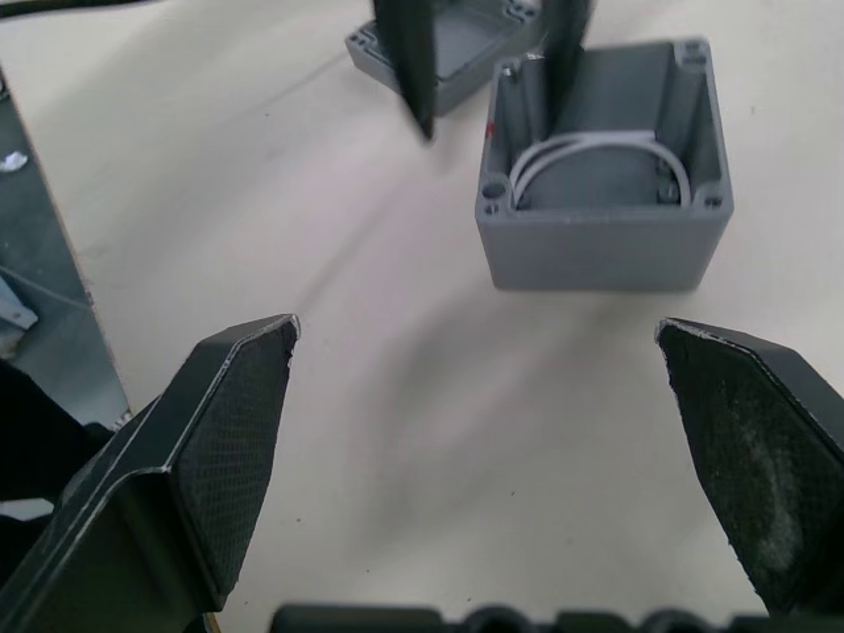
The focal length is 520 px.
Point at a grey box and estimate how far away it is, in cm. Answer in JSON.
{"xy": [596, 224], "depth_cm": 14.2}
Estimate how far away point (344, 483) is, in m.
0.161
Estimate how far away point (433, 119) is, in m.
0.182
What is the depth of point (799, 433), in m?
0.064
